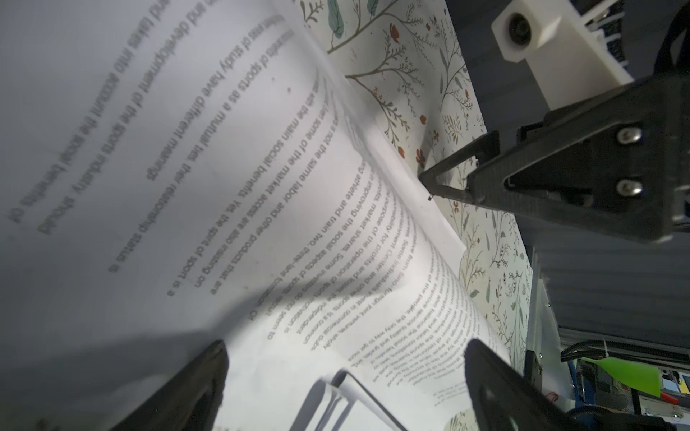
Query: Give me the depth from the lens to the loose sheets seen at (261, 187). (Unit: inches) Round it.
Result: 4 inches
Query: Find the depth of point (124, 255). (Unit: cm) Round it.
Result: 8 centimetres
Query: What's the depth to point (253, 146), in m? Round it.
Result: 0.09 metres
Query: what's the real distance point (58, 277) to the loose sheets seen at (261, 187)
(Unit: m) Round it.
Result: 0.06 metres
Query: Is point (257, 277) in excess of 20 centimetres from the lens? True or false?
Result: false
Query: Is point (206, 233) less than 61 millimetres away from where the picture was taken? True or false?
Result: false
